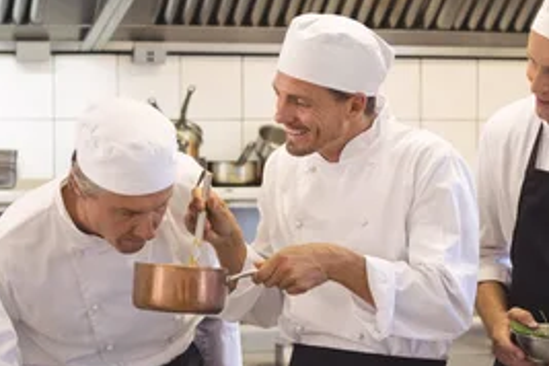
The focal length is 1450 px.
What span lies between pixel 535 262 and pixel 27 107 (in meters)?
2.17

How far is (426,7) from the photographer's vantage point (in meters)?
4.61

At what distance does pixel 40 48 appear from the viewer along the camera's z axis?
184 inches

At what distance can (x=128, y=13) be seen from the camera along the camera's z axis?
4368 mm

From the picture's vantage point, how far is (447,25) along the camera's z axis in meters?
4.69

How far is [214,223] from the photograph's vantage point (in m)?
2.95

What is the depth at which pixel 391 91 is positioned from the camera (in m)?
5.01

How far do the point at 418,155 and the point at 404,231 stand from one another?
160 millimetres

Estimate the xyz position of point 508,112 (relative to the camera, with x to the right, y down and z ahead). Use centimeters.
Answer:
(53, -16, 325)

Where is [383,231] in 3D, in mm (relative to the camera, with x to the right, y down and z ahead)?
(226, 100, 2990)

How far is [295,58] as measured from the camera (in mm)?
2980

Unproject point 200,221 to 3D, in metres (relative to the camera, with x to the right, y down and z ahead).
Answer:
(-0.14, 0.07, 2.81)

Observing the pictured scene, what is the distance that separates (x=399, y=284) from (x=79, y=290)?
2.37ft

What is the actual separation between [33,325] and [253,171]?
5.37 feet

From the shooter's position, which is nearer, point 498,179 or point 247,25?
point 498,179

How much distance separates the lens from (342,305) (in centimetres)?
295

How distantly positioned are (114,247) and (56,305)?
19 cm

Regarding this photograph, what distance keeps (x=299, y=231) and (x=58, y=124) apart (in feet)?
5.99

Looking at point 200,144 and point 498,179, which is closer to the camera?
point 498,179

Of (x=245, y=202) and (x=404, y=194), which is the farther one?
(x=245, y=202)

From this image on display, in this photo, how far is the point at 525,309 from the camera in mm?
3098
